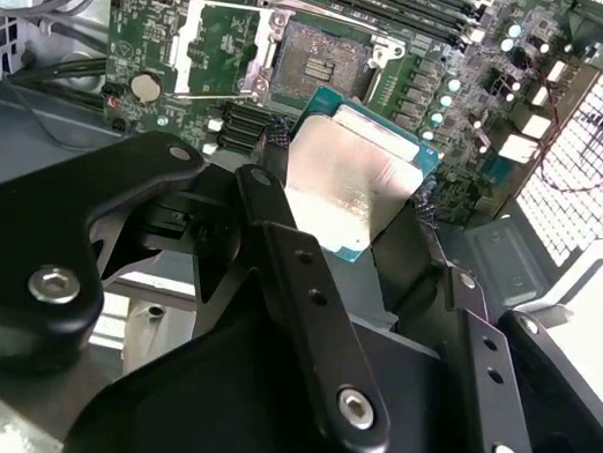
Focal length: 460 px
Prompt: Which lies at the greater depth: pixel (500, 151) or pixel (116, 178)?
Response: pixel (500, 151)

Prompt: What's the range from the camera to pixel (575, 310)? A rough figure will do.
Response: about 10 in

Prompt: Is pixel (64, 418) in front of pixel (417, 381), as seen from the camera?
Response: yes

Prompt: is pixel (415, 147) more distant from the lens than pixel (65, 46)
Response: no

